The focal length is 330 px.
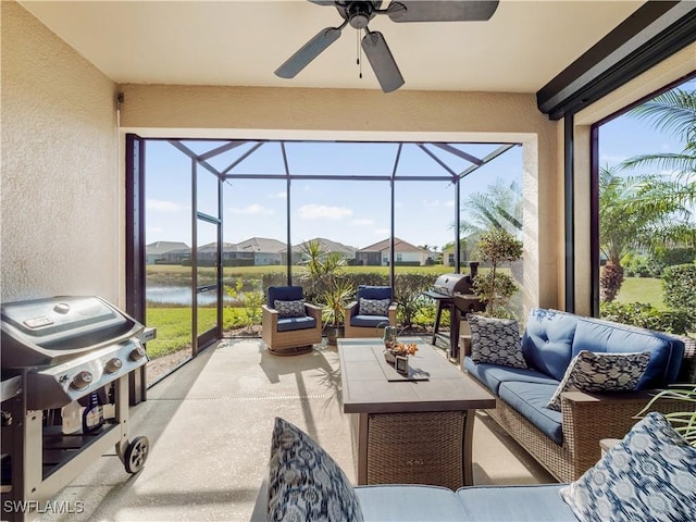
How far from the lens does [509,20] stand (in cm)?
226

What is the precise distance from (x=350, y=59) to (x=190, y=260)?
3.10 metres

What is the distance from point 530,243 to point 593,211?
629 millimetres

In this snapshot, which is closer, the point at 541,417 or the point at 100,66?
the point at 541,417

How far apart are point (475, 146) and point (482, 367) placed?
318 centimetres

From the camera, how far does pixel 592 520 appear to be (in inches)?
44.3

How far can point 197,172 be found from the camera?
4508 mm

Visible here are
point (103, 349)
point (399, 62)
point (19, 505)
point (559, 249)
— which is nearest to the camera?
point (19, 505)

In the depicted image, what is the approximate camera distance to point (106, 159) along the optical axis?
300 centimetres

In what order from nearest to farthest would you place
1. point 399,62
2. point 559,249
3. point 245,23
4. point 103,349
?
point 103,349 < point 245,23 < point 399,62 < point 559,249

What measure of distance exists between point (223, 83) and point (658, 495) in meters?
3.90

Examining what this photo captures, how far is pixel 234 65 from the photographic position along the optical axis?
2.86 m

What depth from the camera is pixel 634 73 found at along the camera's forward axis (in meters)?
2.47

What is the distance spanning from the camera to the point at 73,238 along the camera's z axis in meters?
2.56

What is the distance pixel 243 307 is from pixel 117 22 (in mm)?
4072

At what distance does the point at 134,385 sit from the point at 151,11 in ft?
9.94

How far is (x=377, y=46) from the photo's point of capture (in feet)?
6.29

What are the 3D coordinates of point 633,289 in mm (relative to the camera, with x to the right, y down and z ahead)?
(2278, 230, 2629)

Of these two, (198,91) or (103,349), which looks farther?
(198,91)

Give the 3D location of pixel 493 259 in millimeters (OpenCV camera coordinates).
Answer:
(1708, -19, 3875)

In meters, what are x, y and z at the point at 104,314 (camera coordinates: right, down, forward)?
(-1.54, 0.34, 2.09)

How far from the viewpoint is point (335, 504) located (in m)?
0.88

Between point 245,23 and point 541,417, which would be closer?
point 541,417
